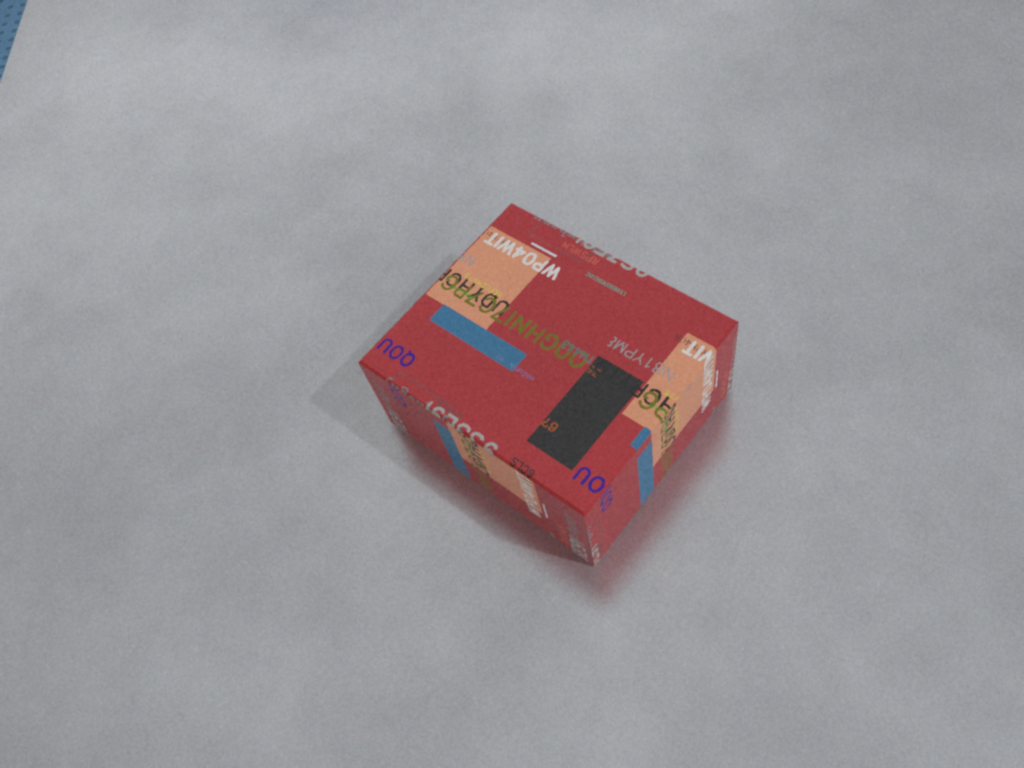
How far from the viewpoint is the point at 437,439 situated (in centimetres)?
26.8

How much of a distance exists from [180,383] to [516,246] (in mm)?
129

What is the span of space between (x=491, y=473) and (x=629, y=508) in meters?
0.040

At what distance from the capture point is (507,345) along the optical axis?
25.5 centimetres

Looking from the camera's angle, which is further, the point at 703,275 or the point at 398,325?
the point at 703,275

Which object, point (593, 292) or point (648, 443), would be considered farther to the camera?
point (593, 292)

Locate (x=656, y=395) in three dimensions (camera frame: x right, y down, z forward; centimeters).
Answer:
(3.8, 0.3, 24.0)

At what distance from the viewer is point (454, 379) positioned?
0.828ft

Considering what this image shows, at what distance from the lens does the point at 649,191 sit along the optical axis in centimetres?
32.6

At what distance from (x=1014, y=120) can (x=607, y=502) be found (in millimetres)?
210

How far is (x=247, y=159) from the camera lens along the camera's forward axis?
1.199ft

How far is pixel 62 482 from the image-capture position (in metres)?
0.300

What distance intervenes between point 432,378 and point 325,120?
0.166 metres

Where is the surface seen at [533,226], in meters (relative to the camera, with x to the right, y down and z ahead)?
(0.007, -0.048, 0.276)

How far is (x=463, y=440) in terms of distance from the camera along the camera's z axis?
24.9 cm

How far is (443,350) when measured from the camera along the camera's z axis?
258 millimetres

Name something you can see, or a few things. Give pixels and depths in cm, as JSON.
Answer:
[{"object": "box", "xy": [554, 376], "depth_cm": 24.8}]

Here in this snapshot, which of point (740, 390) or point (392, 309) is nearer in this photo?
point (740, 390)
